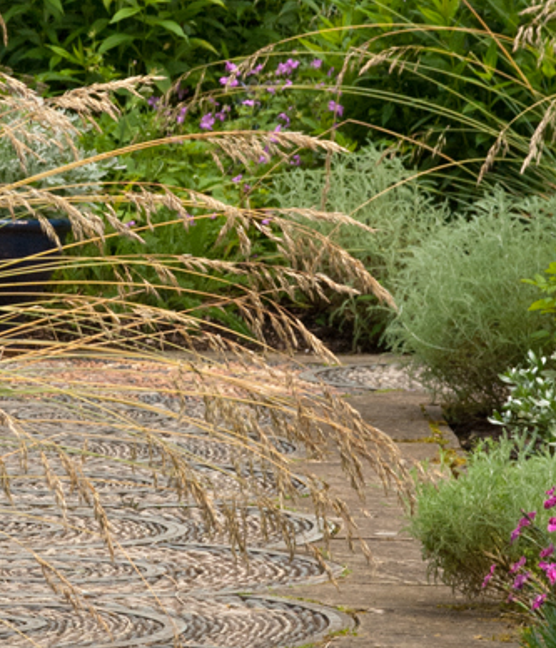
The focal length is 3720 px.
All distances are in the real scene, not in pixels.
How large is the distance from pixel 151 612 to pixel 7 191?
1.50 metres

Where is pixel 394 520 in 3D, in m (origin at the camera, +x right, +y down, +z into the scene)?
(0.32, 0.54, 10.17)

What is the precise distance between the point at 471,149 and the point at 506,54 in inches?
93.7

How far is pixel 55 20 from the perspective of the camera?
63.7 feet

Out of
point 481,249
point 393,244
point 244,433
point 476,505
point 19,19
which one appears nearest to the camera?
point 244,433

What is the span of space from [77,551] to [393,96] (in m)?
6.91

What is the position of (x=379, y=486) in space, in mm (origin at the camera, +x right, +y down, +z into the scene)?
(299, 479, 10959)

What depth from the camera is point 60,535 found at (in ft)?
31.5

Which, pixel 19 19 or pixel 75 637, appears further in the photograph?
pixel 19 19

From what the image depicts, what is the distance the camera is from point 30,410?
12.1 meters

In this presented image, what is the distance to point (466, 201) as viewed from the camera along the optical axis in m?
17.6

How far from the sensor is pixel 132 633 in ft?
25.8

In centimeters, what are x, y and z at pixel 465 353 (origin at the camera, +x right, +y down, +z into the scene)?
(63, 10, 1259)

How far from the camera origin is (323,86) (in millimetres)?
16816

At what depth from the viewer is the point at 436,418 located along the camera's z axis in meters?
13.1

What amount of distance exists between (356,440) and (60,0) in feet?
43.0

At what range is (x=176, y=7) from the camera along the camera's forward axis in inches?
765

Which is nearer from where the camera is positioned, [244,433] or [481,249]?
[244,433]

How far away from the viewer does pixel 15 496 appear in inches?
397

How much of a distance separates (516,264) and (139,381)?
5.13m

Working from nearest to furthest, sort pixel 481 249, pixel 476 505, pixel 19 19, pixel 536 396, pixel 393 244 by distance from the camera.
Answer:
pixel 476 505 → pixel 536 396 → pixel 481 249 → pixel 393 244 → pixel 19 19

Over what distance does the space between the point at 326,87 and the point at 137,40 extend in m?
3.16

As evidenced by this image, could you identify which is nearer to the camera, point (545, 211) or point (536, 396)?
point (536, 396)
